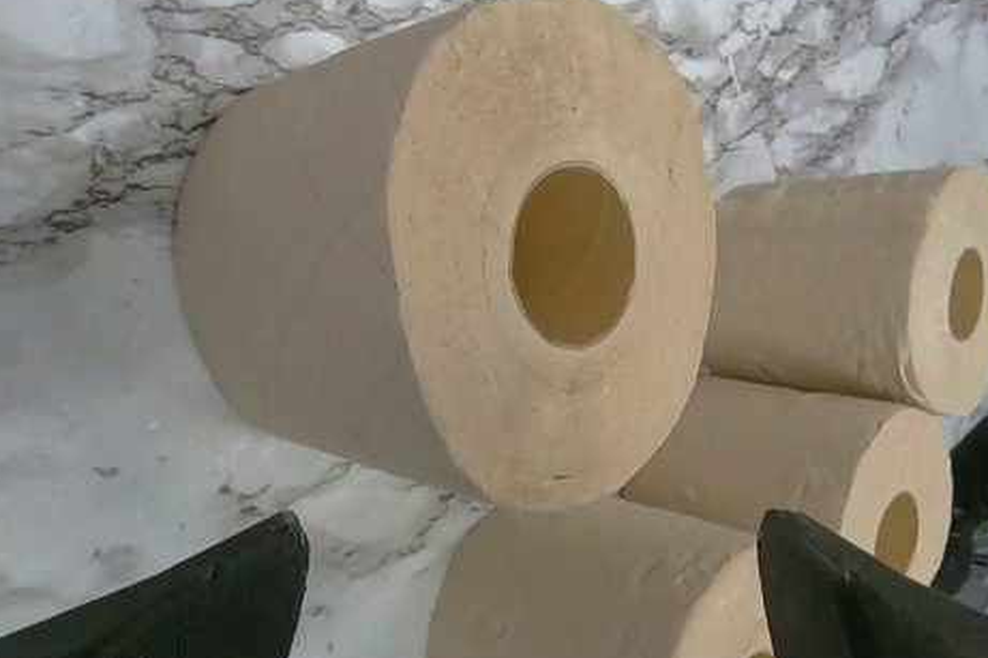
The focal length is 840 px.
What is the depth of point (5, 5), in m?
0.193
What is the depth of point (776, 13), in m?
0.411
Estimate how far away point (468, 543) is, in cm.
31.0
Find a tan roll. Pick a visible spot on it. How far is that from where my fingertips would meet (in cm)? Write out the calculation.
Where the fingertips would meet: pixel (532, 531), depth ≈ 14.9 cm
Tan roll: pixel (444, 234), depth ≈ 16.2 cm
Forward = object depth - fingertip depth = 16.2 - 14.9 = 1.3 cm
Right of the fingertips ≈ -1.8 cm
Down from the fingertips ≈ -5.6 cm
Total distance = √(forward² + right² + down²) = √(1.3² + (-1.8)² + (-5.6)²) = 6.0 cm
